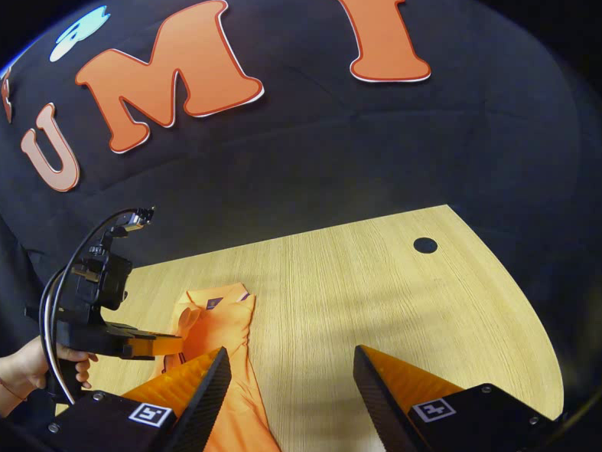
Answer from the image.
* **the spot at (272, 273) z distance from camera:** 0.52 meters
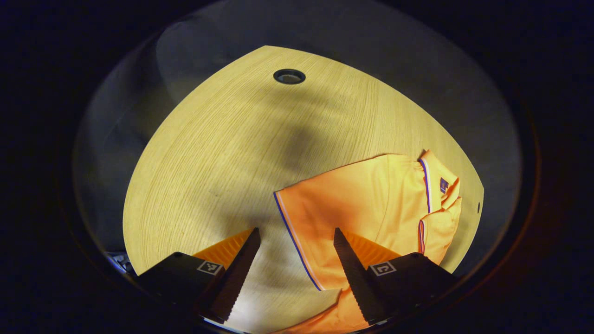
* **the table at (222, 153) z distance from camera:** 0.16 meters
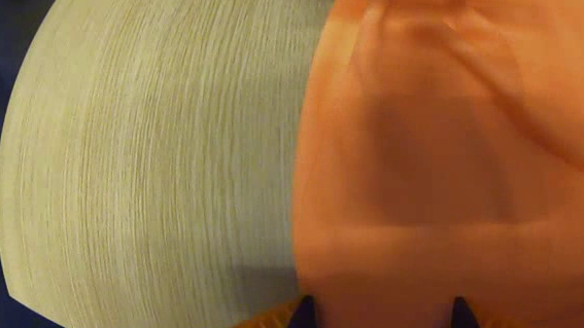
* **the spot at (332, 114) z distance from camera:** 0.15 meters
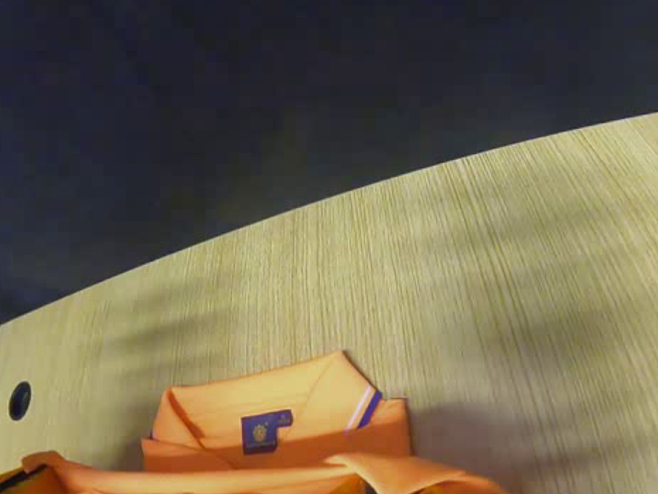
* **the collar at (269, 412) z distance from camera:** 0.28 meters
